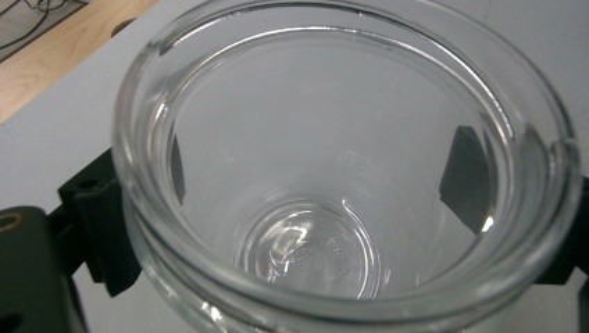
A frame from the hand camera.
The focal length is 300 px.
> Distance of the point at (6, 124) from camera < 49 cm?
Yes.
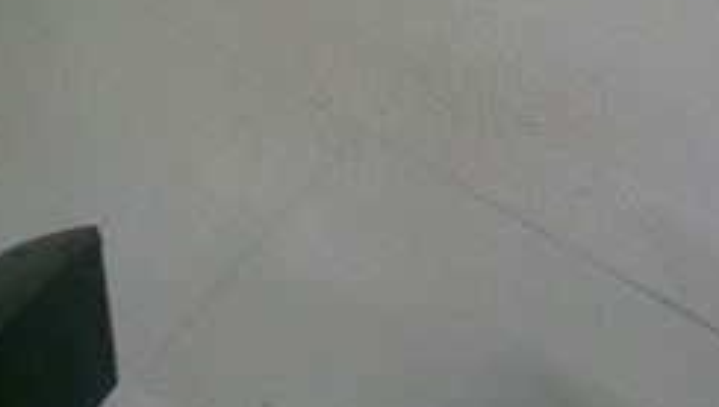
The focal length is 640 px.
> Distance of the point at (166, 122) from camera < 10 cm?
No.
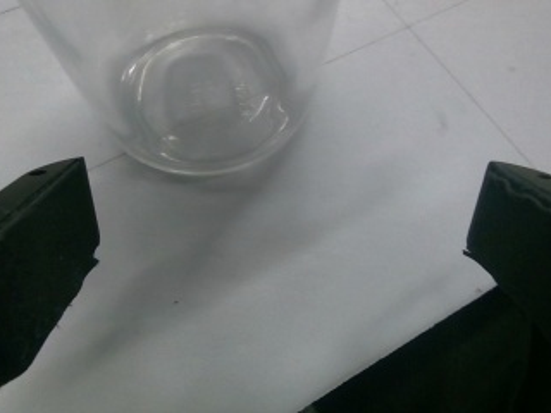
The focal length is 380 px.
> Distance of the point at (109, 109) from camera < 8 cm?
No.
